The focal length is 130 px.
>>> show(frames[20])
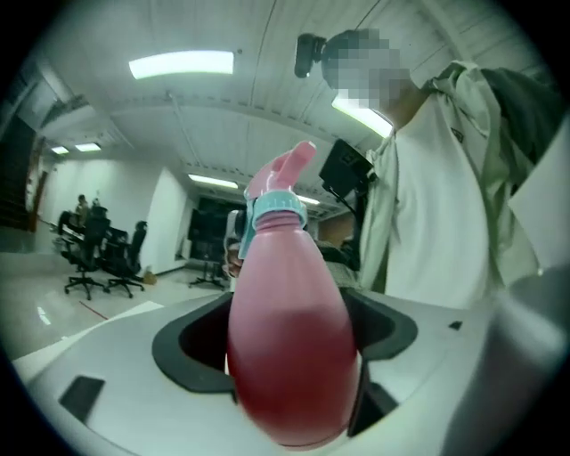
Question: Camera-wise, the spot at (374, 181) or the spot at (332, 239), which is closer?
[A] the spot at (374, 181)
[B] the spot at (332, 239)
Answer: A

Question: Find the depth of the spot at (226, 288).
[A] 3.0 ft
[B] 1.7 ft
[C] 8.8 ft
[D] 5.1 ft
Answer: C

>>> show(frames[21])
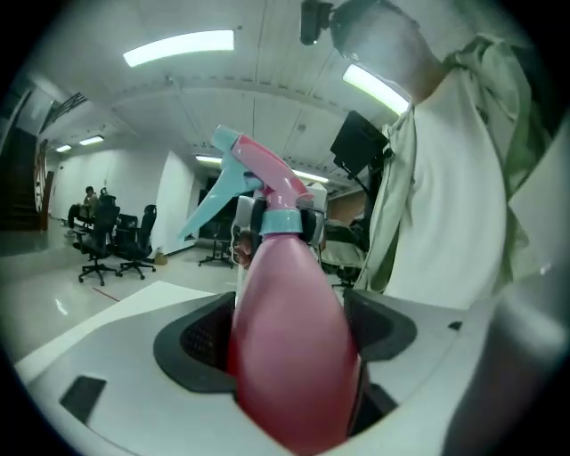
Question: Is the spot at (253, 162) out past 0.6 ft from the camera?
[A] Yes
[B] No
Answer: B

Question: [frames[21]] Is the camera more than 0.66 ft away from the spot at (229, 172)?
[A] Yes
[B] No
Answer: B

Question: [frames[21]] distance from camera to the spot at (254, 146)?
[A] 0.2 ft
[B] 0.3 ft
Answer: B

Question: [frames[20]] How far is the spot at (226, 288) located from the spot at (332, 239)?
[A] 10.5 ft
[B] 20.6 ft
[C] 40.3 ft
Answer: A

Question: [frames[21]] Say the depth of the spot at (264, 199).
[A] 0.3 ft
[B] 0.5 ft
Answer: A

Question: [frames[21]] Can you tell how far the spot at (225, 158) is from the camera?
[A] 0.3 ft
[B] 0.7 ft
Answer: A

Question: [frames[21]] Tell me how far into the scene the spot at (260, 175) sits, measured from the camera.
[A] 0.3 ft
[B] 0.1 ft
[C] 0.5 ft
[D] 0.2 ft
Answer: A

